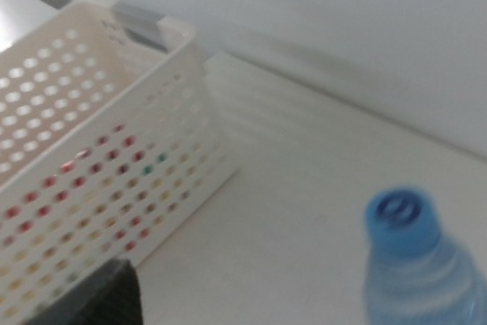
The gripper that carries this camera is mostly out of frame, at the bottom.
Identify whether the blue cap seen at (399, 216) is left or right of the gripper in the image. right
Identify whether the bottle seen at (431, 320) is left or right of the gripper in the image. right
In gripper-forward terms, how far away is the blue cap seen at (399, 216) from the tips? 15.3 cm
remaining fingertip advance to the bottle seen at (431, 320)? 13.1 cm
